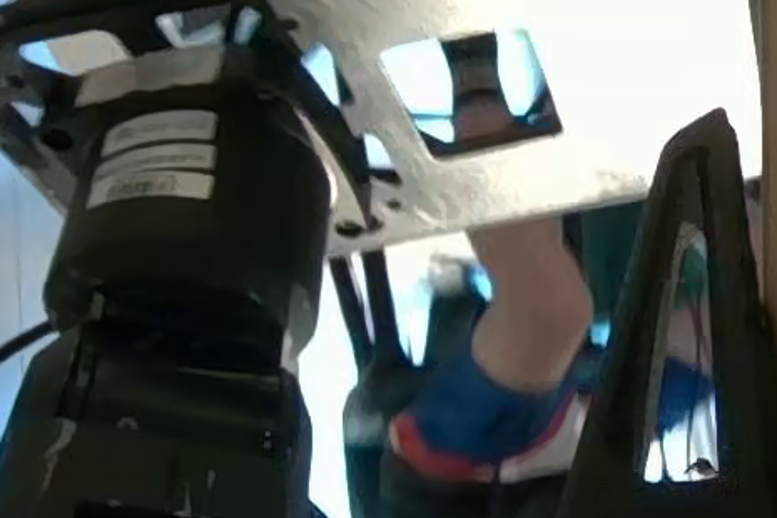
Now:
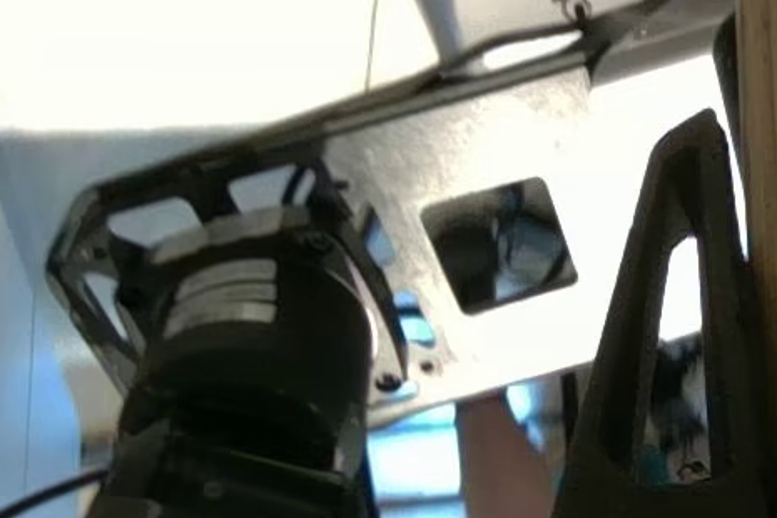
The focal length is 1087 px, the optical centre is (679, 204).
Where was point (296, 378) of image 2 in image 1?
[234, 264]
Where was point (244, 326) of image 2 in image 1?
[175, 204]
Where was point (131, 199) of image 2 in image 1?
[44, 29]
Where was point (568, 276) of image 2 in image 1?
[554, 125]
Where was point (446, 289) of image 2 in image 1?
[414, 134]
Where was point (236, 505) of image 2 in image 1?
[160, 416]
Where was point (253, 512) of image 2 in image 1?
[179, 422]
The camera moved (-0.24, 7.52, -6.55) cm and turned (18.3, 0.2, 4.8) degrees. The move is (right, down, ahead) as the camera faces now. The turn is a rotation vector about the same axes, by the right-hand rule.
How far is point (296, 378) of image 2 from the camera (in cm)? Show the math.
Same point in image 1: (234, 264)
Lens distortion: small
Without the rotation = (234, 264) rotated by (-18.3, -0.2, -4.8) degrees = (217, 673)
Shift in y = 673 - 378 = 295 px
Pixels from centre = 673 - 204 = 469 px
Depth = (focal length · move down - pixels from centre · move ahead) / shift = (1087 · 7.52 - 469 · (-6.55)) / 295 = (8174.24 - (-3071.95)) / 295 = 11246.19 / 295 = 38.1 cm
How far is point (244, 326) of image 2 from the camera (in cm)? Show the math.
Same point in image 1: (175, 204)
Lens distortion: small
Without the rotation = (175, 204) rotated by (-18.3, -0.2, -4.8) degrees = (157, 610)
Shift in y = 610 - 326 = 284 px
Pixels from centre = 610 - 204 = 406 px
Depth = (focal length · move down - pixels from centre · move ahead) / shift = (1087 · 7.52 - 406 · (-6.55)) / 284 = (8174.24 - (-2659.3)) / 284 = 10833.54 / 284 = 38.1 cm
